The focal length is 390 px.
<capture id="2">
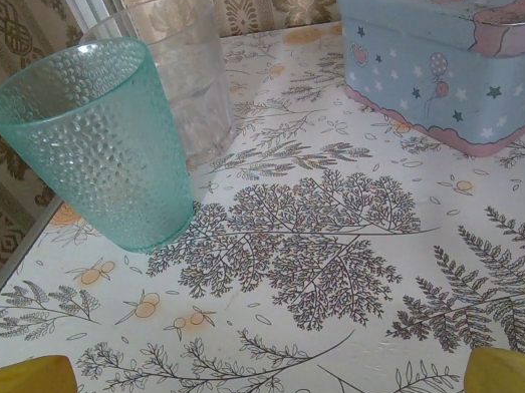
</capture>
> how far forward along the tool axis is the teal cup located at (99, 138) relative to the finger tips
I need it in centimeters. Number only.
9.2
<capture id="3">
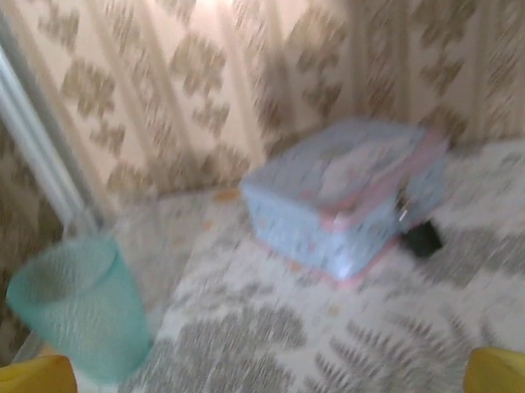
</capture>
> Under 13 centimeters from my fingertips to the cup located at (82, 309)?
no
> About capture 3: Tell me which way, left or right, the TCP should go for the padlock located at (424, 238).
right
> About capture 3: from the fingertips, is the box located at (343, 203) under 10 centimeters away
no
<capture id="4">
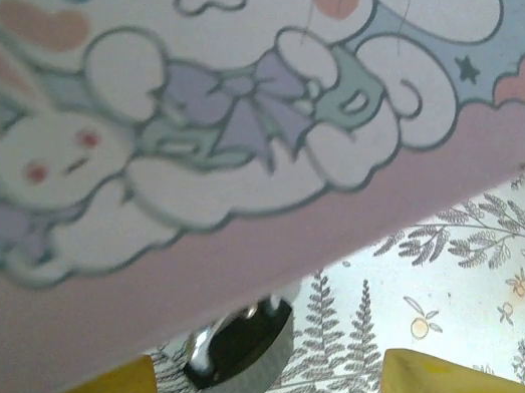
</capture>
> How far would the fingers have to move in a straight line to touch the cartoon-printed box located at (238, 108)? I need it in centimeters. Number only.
6.4
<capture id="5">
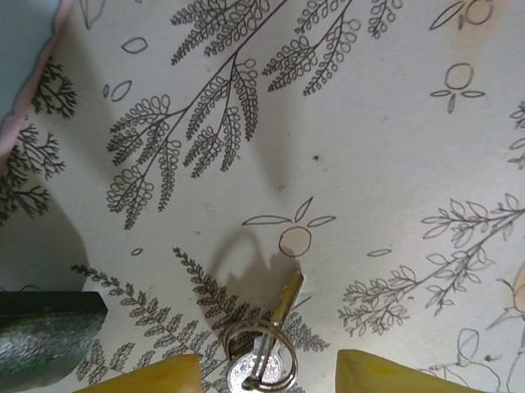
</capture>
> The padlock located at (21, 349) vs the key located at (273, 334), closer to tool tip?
key
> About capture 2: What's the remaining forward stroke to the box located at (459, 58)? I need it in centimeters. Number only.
14.6
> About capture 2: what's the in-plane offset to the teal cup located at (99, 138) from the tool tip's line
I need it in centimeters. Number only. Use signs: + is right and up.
-7.0, 3.5
